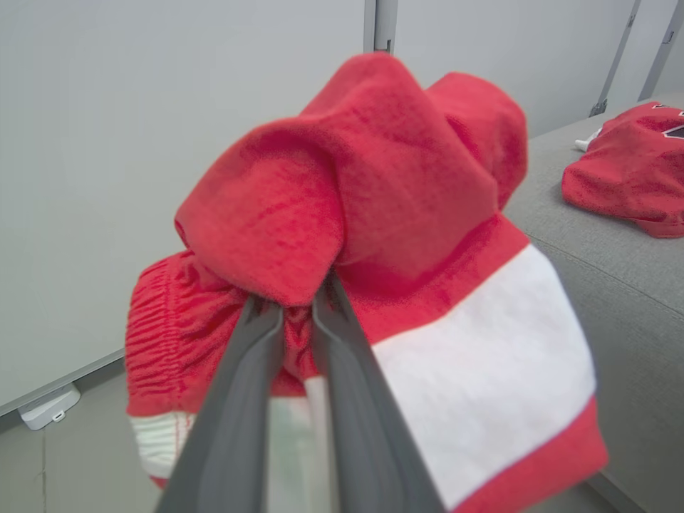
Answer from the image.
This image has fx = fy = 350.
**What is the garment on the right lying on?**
A grey padded surface

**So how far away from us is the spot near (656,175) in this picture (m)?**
The spot near (656,175) has a depth from the camera of 0.383 metres.

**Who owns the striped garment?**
Can't tell from the photo

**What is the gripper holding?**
It is holding a red garment with a broad white stripe and a gathered elastic edge.

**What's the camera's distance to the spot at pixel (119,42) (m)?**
From the viewpoint of this photo, the spot at pixel (119,42) is 0.400 metres away.

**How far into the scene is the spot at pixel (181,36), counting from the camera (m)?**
From where the picture was taken, the spot at pixel (181,36) is about 0.440 metres away.

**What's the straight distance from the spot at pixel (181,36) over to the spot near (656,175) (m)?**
Going straight from the spot at pixel (181,36) to the spot near (656,175) covers 0.589 metres.

